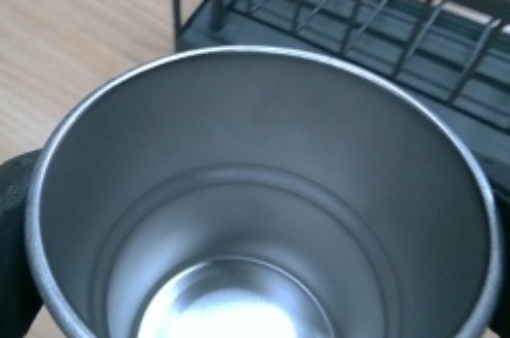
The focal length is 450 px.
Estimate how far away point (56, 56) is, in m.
0.284
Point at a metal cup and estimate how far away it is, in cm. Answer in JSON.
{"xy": [265, 229], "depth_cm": 11.9}
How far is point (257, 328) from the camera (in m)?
0.111
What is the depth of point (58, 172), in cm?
7.3
